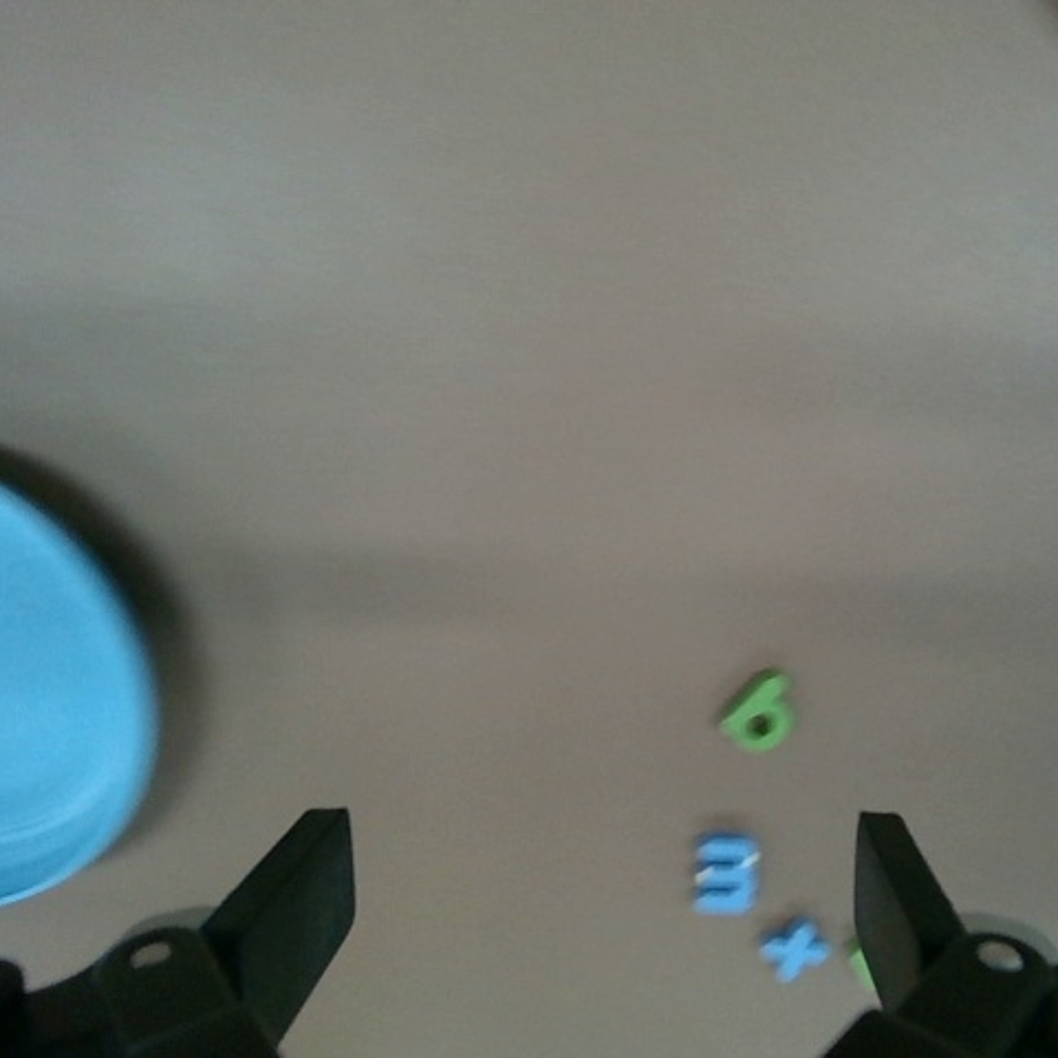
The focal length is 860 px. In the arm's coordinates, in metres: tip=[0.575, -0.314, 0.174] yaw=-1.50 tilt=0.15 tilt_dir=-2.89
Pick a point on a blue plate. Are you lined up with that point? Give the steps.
Blue plate: pixel (49, 684)
Where the gripper would land: (617, 583)
Offset right in the image ≈ -0.233 m
Offset up in the image ≈ -0.035 m
Image right, in the arm's axes = (cos(yaw), sin(yaw)) = (cos(-1.50), sin(-1.50)) = (0.071, -0.997)
Image up, in the arm's axes = (-sin(yaw), cos(yaw)) = (0.997, 0.071)
Move = offset right × image right + offset up × image up = -0.233 × (0.071, -0.997) + (-0.035) × (0.997, 0.071) = (-0.051, 0.230) m
Goal = tip + move = (0.575, -0.314) + (-0.051, 0.230) = (0.524, -0.084) m
Distance to move = √((-0.051)² + 0.230²) = 0.236 m
Lined up (within 0.02 m)? 0.236 ≥ 0.02, so no
